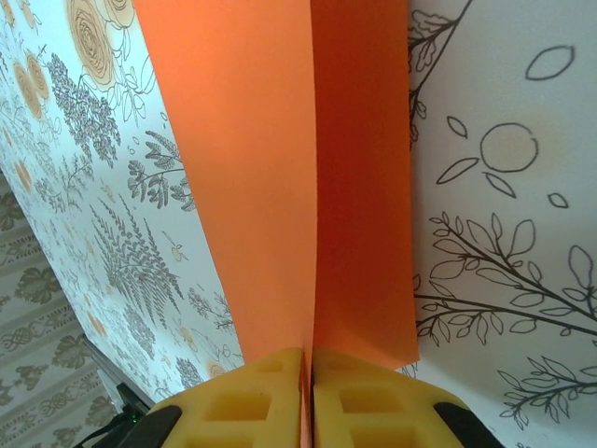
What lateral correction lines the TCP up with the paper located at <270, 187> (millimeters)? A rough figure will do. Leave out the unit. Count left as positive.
+10
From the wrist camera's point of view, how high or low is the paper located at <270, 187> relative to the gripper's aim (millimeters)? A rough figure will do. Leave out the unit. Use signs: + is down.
-37
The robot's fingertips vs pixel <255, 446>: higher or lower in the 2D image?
higher
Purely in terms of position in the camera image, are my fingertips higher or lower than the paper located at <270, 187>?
lower
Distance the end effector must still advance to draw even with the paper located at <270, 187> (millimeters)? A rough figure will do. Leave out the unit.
28
